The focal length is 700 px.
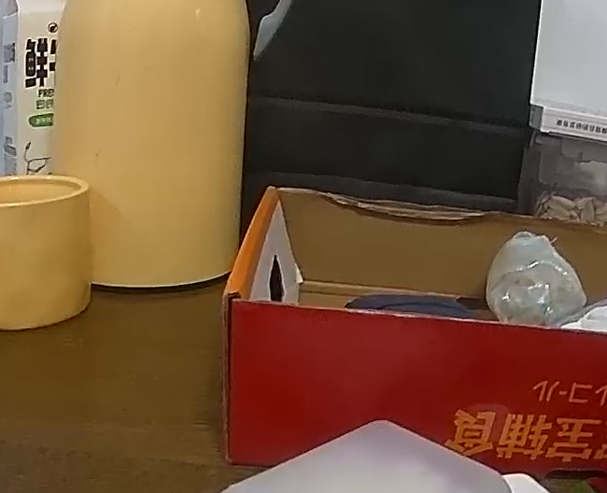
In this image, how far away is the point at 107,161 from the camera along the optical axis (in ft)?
1.468

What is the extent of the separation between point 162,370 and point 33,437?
89 millimetres

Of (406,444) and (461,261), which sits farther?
(461,261)

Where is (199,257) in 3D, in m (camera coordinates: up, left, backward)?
(-0.007, 0.072, -0.484)

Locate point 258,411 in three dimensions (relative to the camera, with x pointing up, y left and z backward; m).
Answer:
(-0.063, 0.018, -0.262)

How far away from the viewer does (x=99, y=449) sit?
0.908 feet

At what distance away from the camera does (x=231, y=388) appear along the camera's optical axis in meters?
0.260

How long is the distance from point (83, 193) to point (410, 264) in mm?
224

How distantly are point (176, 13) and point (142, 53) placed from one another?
3.4 centimetres

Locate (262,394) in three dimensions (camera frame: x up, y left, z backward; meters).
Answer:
(-0.056, 0.016, -0.259)

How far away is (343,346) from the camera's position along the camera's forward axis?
0.251 metres

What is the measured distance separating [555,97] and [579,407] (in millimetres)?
501

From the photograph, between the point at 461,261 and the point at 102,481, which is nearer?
the point at 102,481

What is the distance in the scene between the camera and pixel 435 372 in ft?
0.831

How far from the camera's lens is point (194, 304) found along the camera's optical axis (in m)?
0.451

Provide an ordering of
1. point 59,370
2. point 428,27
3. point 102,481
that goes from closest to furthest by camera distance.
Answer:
point 102,481
point 59,370
point 428,27

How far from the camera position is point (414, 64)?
0.577 meters

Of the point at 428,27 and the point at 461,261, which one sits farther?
the point at 428,27

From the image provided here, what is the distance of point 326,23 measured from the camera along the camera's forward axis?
579 millimetres

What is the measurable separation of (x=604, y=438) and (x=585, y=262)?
0.238 meters

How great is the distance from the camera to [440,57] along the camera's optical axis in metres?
0.572

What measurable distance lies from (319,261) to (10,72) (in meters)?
0.303

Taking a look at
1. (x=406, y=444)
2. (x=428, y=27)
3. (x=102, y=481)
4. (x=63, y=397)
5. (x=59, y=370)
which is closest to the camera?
(x=406, y=444)
